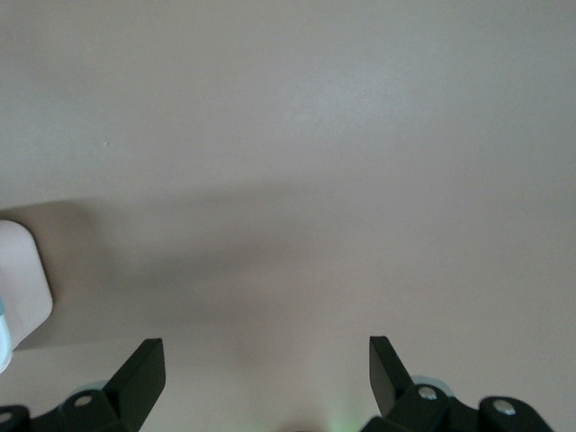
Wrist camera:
depth from camera for point [490, 183]
Answer:
Roughly 56.5 cm.
Check whether the distance from the camera to point [203, 175] is below 30 cm. (yes/no)
Answer:
No.
Which of point [66, 143] and point [211, 377] is the camera farther from?
Answer:
Point [211, 377].
How far into the scene is point [257, 361], counting from the camera?
Answer:
Roughly 64.6 cm.
